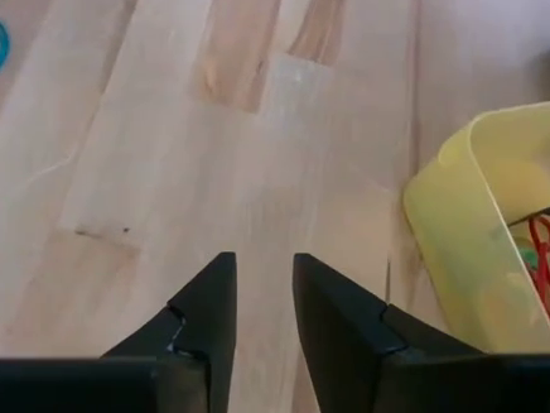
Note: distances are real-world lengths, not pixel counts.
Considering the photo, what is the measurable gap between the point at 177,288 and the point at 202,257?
20 millimetres

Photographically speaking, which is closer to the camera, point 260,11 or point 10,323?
point 10,323

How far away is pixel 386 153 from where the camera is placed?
25.7 centimetres

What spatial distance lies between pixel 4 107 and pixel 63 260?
8.9cm

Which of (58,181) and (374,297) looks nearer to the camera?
(374,297)

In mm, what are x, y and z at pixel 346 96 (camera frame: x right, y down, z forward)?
(44, -69, 262)

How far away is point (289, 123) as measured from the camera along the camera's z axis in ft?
0.803

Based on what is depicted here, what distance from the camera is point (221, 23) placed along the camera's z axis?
0.254 m

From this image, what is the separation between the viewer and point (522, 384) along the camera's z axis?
0.039 m

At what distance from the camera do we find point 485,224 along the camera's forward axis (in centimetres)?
18.7

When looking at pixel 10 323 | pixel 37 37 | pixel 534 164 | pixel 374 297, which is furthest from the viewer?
pixel 534 164

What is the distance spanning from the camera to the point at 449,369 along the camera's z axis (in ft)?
0.162

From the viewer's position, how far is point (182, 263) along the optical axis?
203 millimetres

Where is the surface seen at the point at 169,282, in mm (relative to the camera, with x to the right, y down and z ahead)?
(-52, 37, 198)

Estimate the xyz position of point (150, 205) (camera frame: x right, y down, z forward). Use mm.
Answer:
(-64, -1, 207)

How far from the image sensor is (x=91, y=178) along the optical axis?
0.203 metres

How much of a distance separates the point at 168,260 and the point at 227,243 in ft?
0.104

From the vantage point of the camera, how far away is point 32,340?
173 mm

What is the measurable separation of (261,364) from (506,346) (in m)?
0.110

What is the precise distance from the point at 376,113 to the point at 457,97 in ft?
0.209

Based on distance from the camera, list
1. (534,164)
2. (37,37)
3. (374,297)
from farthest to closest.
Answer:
(534,164) → (37,37) → (374,297)

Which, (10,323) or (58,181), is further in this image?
(58,181)

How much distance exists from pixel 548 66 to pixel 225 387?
34.8 cm
